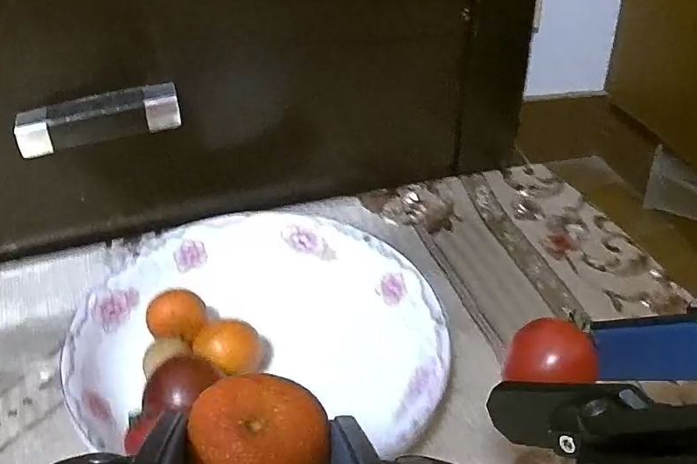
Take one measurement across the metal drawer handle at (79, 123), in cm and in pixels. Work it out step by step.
Physical size ≈ 8.8 cm
Edges: (15, 137), (179, 102)
Size in pixels = √((179 − 15)² + (137 − 102)²) = 168 px
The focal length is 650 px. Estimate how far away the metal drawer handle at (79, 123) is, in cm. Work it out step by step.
Distance = focal length × physical size / size in pixels = 650 × 8.8 / 168 = 34.0 cm
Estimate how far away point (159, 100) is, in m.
0.327
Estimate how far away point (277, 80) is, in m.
0.353
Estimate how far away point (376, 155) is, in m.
0.401
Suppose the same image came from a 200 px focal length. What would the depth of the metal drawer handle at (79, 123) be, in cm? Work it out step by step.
Distance = focal length × physical size / size in pixels = 200 × 8.8 / 168 = 10.5 cm
